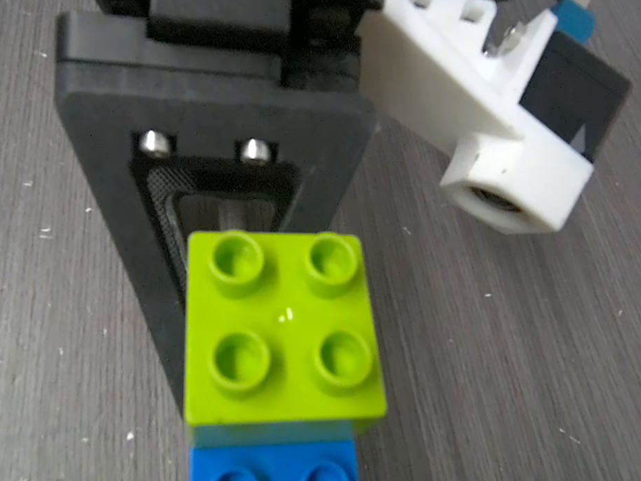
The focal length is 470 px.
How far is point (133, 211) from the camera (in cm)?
10.7
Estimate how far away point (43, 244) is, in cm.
17.8
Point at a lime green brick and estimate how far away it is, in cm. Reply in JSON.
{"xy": [283, 377], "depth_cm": 7.5}
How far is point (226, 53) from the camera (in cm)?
9.8
